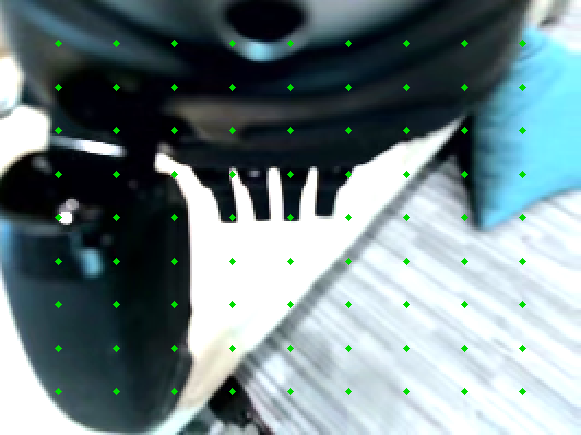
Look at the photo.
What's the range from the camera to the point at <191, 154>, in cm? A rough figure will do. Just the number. 8
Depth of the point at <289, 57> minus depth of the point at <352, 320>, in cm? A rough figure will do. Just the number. -56
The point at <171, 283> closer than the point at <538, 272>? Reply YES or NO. YES
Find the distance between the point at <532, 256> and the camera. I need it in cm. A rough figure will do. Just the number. 64
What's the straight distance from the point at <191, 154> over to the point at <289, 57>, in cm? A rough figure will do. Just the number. 4
